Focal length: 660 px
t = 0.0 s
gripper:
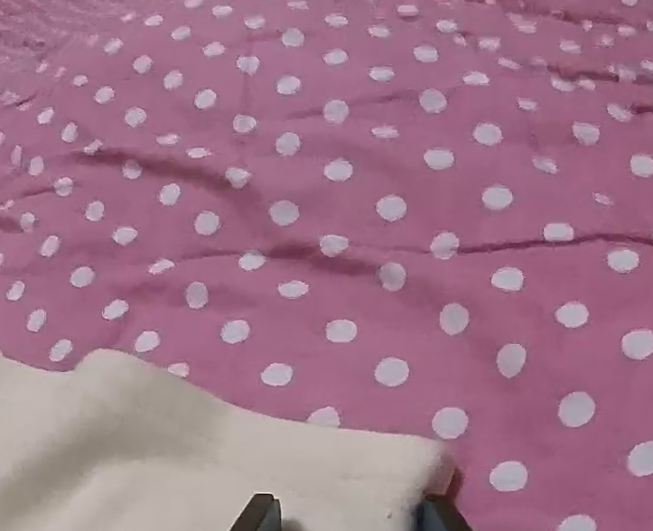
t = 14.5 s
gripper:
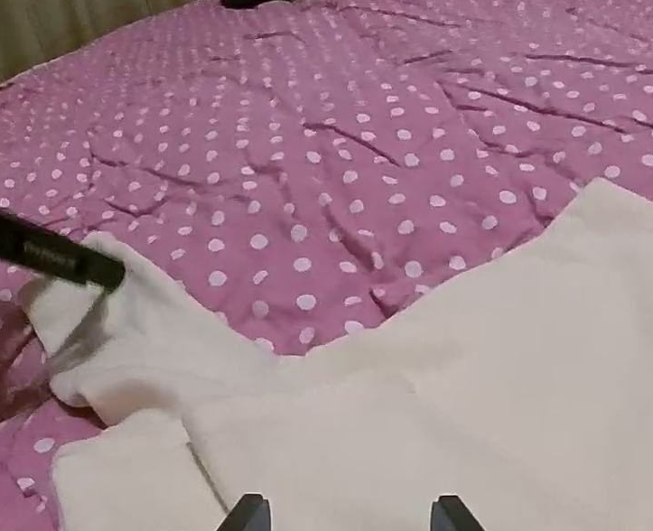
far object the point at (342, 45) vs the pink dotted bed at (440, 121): the point at (342, 45)
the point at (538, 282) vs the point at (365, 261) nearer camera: the point at (538, 282)
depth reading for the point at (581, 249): 32.1 cm
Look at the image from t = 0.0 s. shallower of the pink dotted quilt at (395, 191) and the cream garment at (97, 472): the cream garment
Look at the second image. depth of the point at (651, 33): 71.9 cm
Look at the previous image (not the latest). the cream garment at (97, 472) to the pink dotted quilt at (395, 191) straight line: 13.4 cm
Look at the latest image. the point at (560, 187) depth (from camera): 37.5 cm
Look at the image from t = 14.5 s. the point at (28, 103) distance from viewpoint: 98.3 cm
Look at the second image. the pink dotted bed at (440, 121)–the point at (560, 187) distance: 10.5 cm
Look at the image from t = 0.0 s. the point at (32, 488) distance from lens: 18.7 cm
